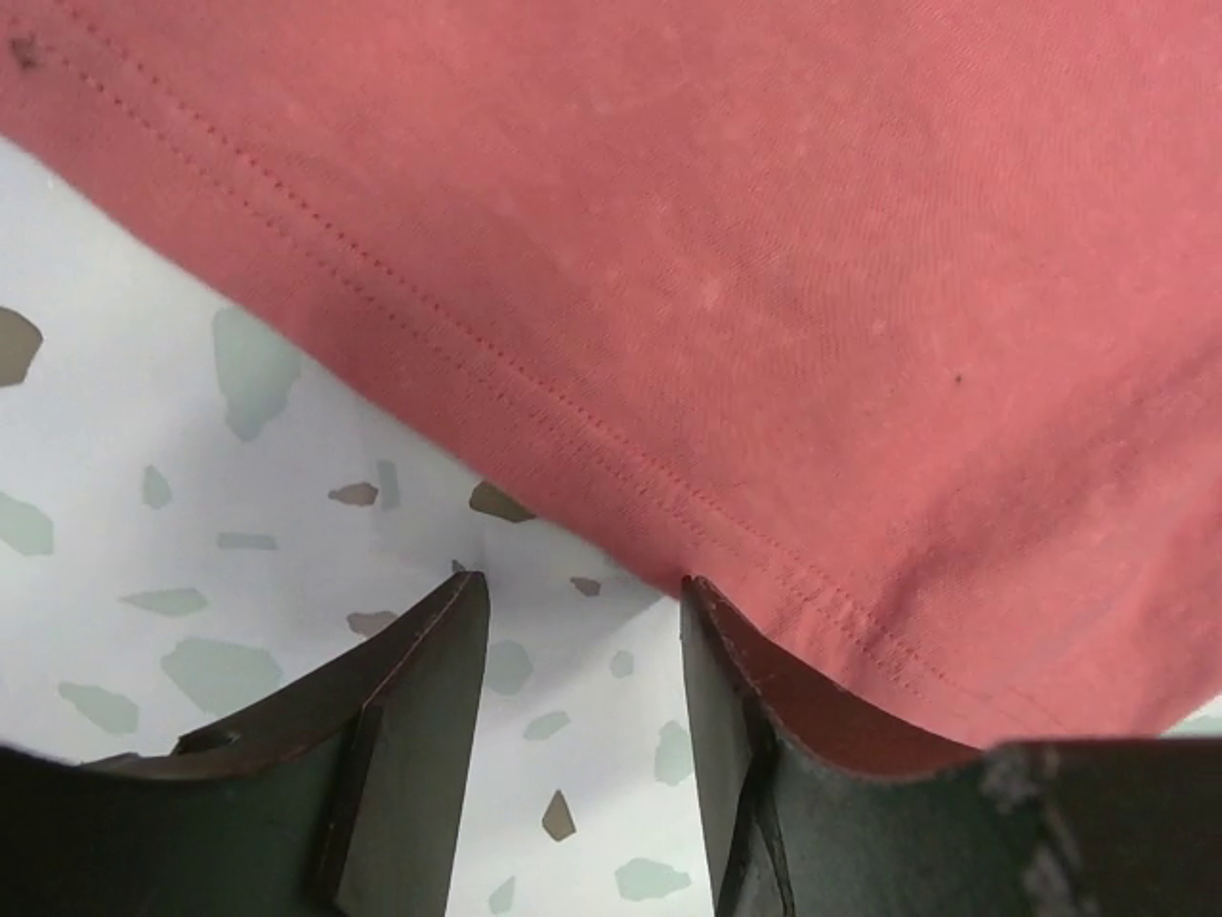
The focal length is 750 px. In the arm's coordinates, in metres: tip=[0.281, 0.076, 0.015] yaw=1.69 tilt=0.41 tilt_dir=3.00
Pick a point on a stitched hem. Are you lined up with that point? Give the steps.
Stitched hem: pixel (596, 461)
Going straight down, the gripper lands at: (579, 568)
Offset right in the picture: about 0.003 m
Offset up in the picture: about 0.025 m
Picture right, in the arm's axes = (cos(yaw), sin(yaw)) = (cos(1.69), sin(1.69)) = (-0.119, 0.993)
Picture up, in the arm's axes = (-sin(yaw), cos(yaw)) = (-0.993, -0.119)
Move = offset right * picture right + offset up * picture up = 0.003 * (-0.119, 0.993) + 0.025 * (-0.993, -0.119) = (-0.025, 0.000) m
New position = tip + move = (0.281, 0.076) + (-0.025, 0.000) = (0.256, 0.076) m
Distance to move = sqrt((-0.025)^2 + 0.000^2) = 0.025 m
Lined up (within 0.02 m)? 0.025 >= 0.02, so no
